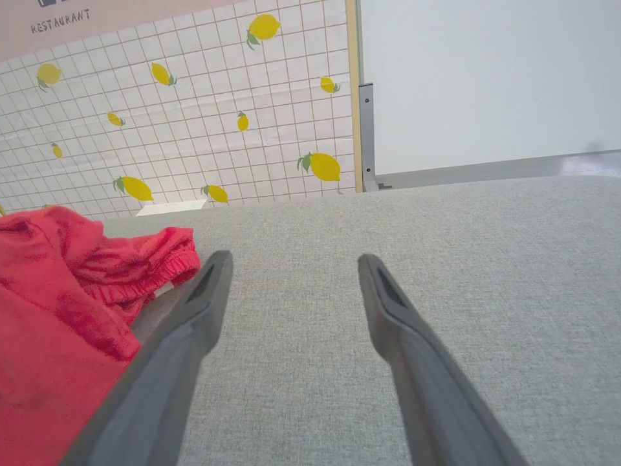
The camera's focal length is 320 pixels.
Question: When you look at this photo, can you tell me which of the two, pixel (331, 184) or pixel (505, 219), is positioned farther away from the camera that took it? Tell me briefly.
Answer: Probably pixel (331, 184).

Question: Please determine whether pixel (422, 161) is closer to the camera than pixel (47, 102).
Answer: no

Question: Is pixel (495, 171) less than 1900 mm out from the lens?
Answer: yes

